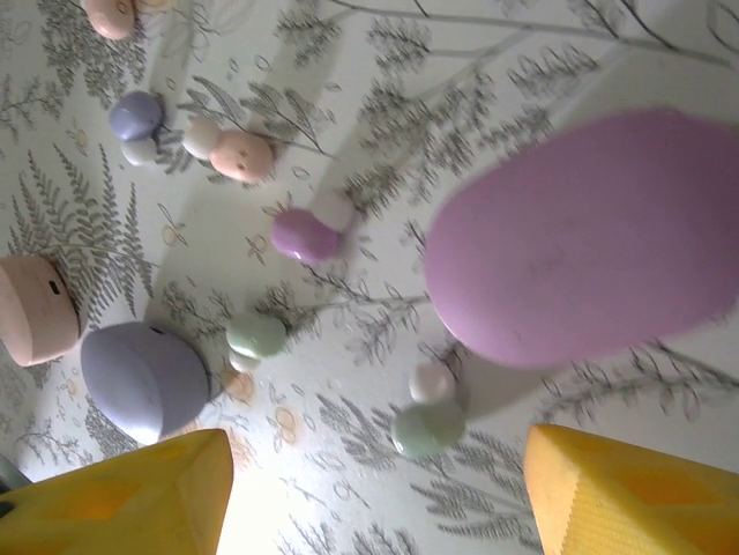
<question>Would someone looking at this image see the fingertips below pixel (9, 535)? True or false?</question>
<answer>False</answer>
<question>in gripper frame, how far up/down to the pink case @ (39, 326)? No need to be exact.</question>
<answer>4 cm down</answer>
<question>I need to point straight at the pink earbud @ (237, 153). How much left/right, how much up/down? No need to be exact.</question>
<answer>4 cm to the left, 5 cm up</answer>
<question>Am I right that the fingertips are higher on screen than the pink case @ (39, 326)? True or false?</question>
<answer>False</answer>
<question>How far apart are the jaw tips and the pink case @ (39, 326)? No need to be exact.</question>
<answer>21 cm</answer>
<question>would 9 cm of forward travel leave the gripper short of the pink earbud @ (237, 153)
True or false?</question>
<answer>False</answer>
